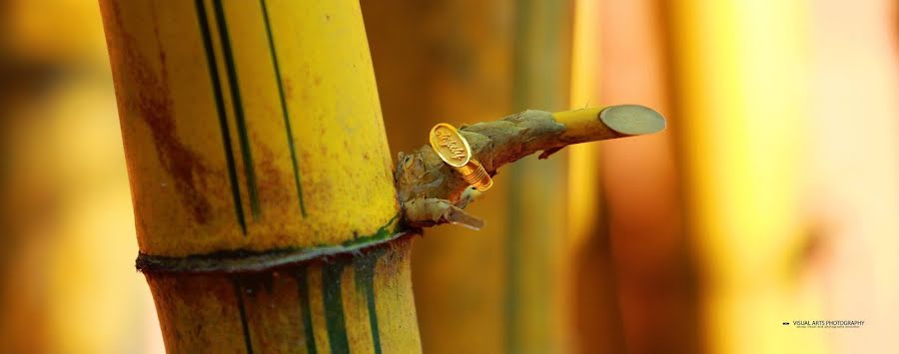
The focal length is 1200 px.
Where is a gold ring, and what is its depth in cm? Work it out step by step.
Location: (458, 156)
Opposite edges: (434, 126), (488, 188)
Apparent size = sqrt((488 - 434)^2 + (188 - 126)^2) = 82 px
Actual size ≈ 2.4 cm
Distance from the camera = focal length * actual size / apparent size = 1200 * 2.4 / 82 = 35.1 cm
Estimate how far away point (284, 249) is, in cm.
32.2
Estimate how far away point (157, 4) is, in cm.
31.7
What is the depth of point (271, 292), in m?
0.321
